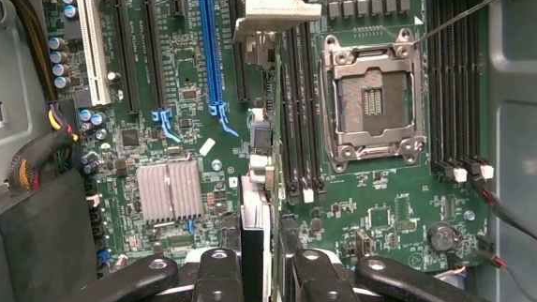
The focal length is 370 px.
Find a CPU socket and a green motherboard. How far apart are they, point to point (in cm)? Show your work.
CPU socket: pixel (371, 97), depth ~ 27.4 cm
Green motherboard: pixel (385, 200), depth ~ 28.8 cm
Gap across the image ~ 8.2 cm
Depth gap = 28.8 - 27.4 = 1.4 cm
Distance = sqrt(gap across the image**2 + depth gap**2) = sqrt(8.2**2 + 1.4**2) = 8.3 cm
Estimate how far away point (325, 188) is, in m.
0.269
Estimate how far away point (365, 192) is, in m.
0.286
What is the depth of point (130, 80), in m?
0.264
